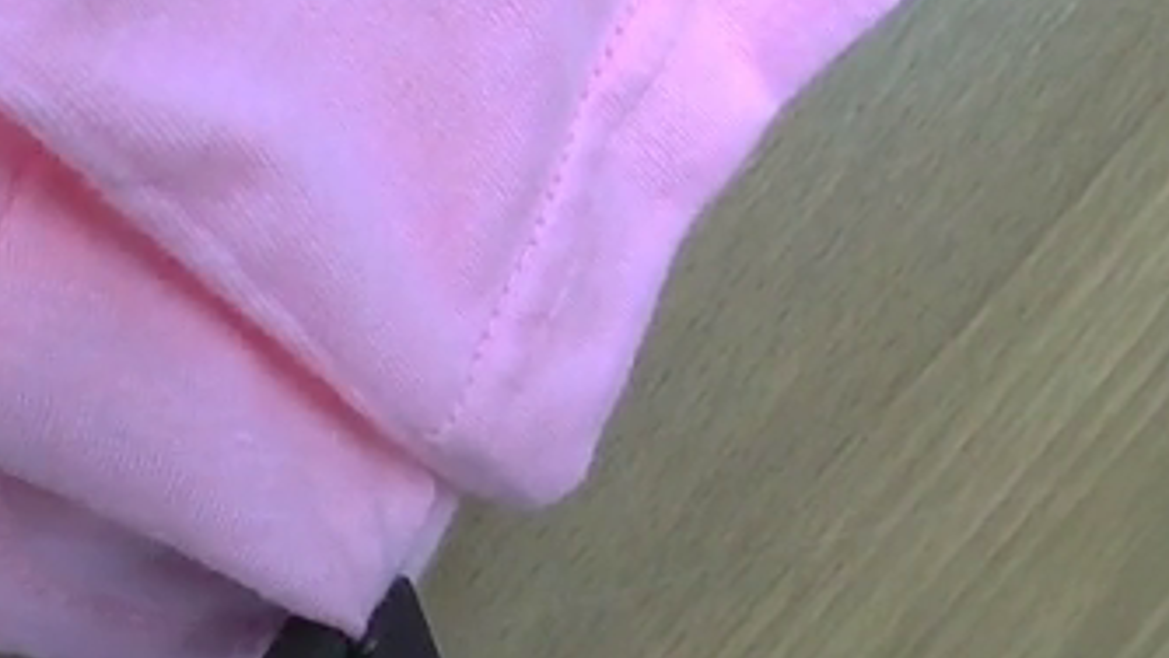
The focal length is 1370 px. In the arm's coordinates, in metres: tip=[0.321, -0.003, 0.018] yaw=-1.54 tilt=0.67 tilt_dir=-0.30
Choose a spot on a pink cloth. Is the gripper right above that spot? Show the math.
Pink cloth: pixel (134, 61)
Where the gripper would land: (352, 566)
Gap right in the image ≈ -0.022 m
Gap up in the image ≈ 0.055 m
Image right, in the arm's axes = (cos(yaw), sin(yaw)) = (cos(-1.54), sin(-1.54)) = (0.031, -1.000)
Image up, in the arm's axes = (-sin(yaw), cos(yaw)) = (1.000, 0.031)
Move = gap right × image right + gap up × image up = -0.022 × (0.031, -1.000) + 0.055 × (1.000, 0.031) = (0.054, 0.024) m
Goal = tip + move = (0.321, -0.003) + (0.054, 0.024) = (0.375, 0.021) m
Distance to move = √(0.054² + 0.024²) = 0.059 m
Lined up (within 0.02 m)? 0.059 ≥ 0.02, so no
